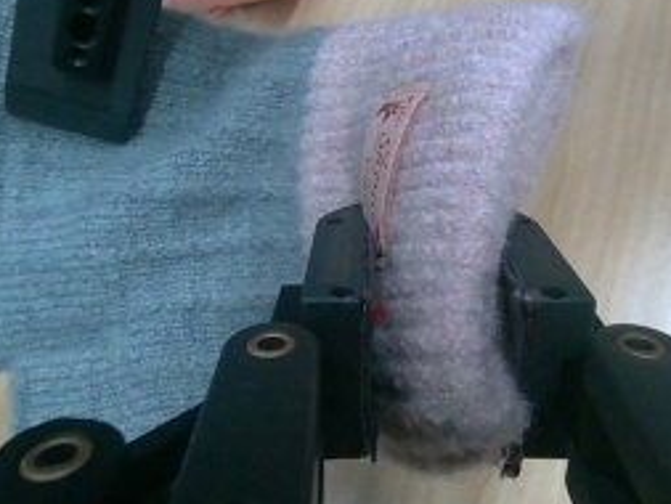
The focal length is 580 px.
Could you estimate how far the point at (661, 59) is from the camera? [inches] 8.5
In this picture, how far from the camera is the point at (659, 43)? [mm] 219
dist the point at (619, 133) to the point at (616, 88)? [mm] 21
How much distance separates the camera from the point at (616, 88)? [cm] 21.7
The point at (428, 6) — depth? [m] 0.262
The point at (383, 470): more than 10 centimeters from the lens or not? Yes.
